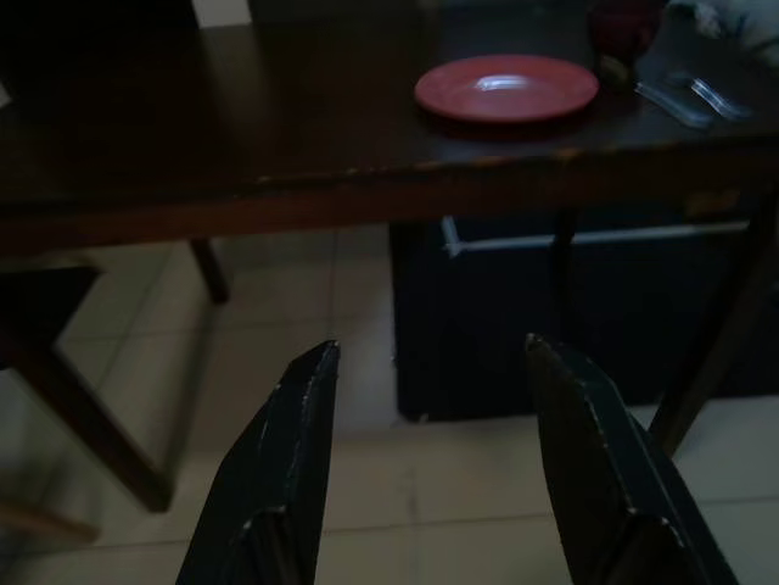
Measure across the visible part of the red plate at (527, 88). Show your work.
True size ~ 19.2 cm
Opposite edges: (415, 88), (598, 88)
Apparent size = 598 - 415 = 183 px
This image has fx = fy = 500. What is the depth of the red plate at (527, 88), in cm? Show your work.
Distance = focal length * true size / apparent size = 500 * 19.2 / 183 = 52.5 cm
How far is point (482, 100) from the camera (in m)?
0.534
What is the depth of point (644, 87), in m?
0.531
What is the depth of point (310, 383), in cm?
8.8
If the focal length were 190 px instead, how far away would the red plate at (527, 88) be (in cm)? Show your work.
Distance = focal length * true size / apparent size = 190 * 19.2 / 183 = 19.9 cm
